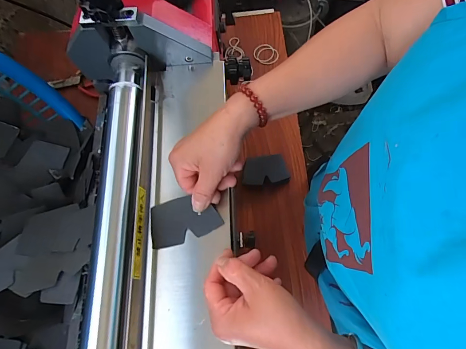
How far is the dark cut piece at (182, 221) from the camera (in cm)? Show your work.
Edges: (151, 240), (221, 216)
Real span: about 8.8 cm
Apparent span = sqrt((221 - 151)^2 + (240 - 216)^2) = 74 px
Focal length: about 320 px
Distance = focal length * real span / apparent span = 320 * 8.8 / 74 = 38.1 cm
